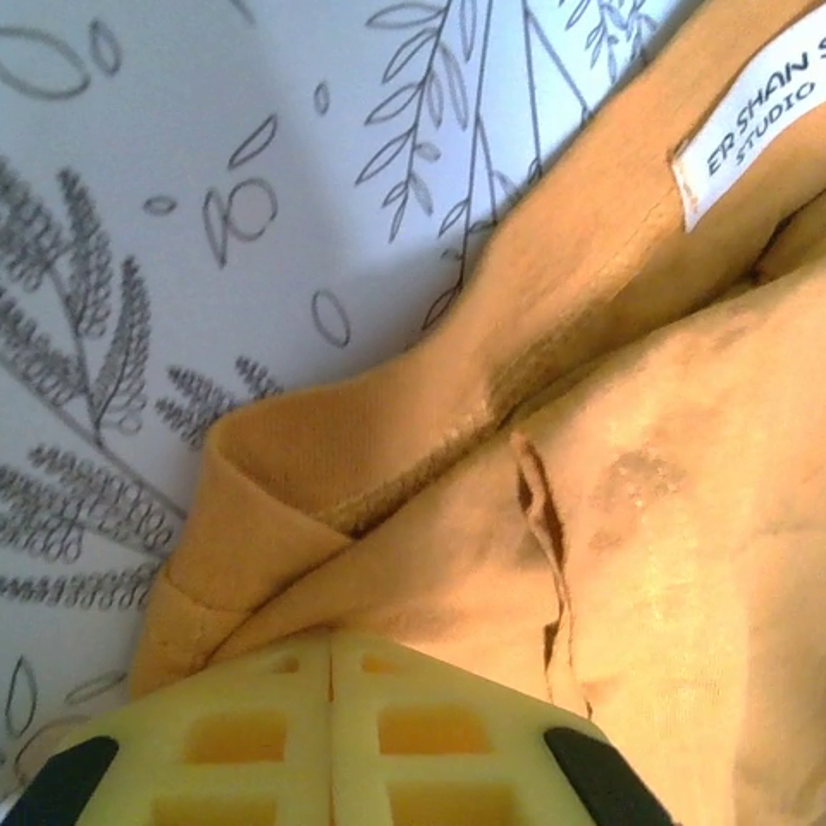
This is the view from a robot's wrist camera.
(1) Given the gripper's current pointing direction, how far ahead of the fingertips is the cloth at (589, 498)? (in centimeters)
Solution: Approximately 1.8 centimeters.
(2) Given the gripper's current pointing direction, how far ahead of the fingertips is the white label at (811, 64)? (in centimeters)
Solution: Approximately 4.8 centimeters.
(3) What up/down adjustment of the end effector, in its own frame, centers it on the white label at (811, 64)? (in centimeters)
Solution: 7.6 centimeters up.
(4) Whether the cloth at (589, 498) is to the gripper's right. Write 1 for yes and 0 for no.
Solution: 1
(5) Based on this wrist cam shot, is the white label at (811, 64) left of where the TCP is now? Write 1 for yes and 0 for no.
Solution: 0
